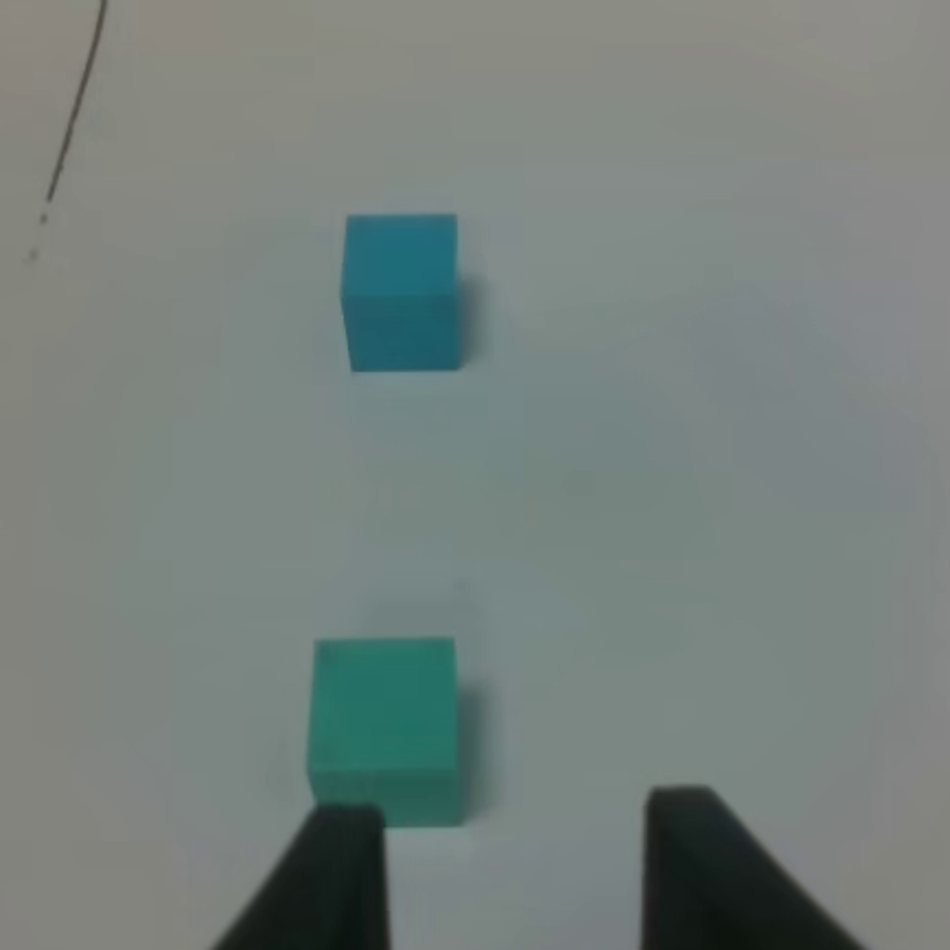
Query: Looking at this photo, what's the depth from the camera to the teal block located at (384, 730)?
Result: 35.3cm.
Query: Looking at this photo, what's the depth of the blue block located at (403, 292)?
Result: 45.2cm.
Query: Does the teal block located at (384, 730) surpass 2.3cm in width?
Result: Yes.
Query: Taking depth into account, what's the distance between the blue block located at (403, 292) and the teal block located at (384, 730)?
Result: 16.8cm.
